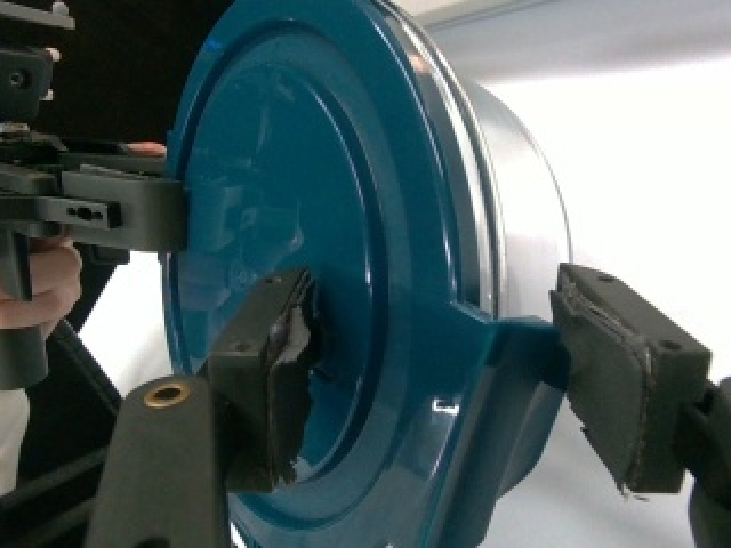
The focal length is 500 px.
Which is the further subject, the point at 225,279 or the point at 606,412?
the point at 225,279

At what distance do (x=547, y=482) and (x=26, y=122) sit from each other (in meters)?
0.264

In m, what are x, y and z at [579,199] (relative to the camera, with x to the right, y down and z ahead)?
(0.081, -0.028, 0.183)

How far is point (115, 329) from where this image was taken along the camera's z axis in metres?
0.433

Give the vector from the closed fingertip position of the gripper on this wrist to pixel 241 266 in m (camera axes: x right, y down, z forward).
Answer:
(-0.054, -0.009, 0.047)

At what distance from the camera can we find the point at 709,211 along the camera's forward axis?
15.1 centimetres

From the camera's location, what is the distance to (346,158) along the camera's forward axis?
9.7 cm

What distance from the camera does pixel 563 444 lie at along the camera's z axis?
15.5 cm

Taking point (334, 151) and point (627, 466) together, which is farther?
point (334, 151)

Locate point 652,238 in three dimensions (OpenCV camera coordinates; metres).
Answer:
(0.095, -0.012, 0.159)

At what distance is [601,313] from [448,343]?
0.026 m

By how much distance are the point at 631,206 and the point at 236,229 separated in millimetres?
134

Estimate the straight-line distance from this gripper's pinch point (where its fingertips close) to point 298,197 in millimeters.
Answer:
39

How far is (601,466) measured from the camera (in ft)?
0.473

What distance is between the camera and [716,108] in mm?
161

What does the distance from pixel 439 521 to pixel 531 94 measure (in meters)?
0.195

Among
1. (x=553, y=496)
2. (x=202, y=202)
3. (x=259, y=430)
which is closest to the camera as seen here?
(x=259, y=430)

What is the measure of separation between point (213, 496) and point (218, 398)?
2.0 centimetres

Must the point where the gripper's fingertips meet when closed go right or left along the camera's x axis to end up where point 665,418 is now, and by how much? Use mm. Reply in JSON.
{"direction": "right", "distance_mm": 27}

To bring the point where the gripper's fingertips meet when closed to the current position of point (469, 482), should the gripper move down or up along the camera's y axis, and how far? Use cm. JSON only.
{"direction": "down", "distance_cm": 2.7}

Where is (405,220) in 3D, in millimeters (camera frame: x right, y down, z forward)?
(7, -9, 86)

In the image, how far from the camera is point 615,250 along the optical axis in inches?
6.54

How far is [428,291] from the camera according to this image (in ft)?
0.270

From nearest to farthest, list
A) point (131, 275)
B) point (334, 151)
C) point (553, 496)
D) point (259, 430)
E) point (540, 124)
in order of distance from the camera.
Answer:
point (259, 430), point (334, 151), point (553, 496), point (540, 124), point (131, 275)

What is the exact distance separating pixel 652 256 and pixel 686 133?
47 mm

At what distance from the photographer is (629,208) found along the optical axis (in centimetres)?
16.8

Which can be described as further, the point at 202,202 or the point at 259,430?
the point at 202,202
